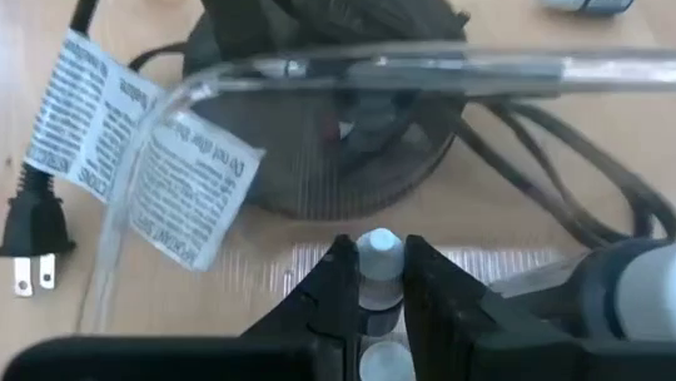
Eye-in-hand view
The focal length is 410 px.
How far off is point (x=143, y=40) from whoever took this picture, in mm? 216 mm
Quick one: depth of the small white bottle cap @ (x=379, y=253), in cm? 10.0 cm
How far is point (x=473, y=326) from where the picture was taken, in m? 0.062 m
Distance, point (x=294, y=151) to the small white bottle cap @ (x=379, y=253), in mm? 75 mm
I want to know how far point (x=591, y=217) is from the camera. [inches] 7.0 in
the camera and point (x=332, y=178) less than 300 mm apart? Yes
